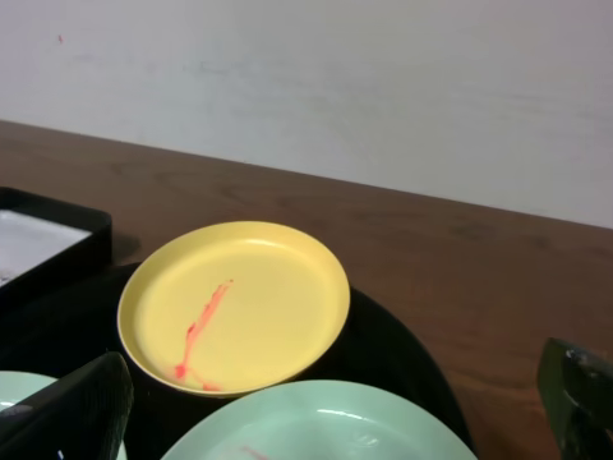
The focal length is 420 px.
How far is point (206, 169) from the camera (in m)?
0.63
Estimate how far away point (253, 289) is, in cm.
36.4
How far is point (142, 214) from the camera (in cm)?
50.2
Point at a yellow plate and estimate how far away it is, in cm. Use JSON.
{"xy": [244, 280], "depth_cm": 37.2}
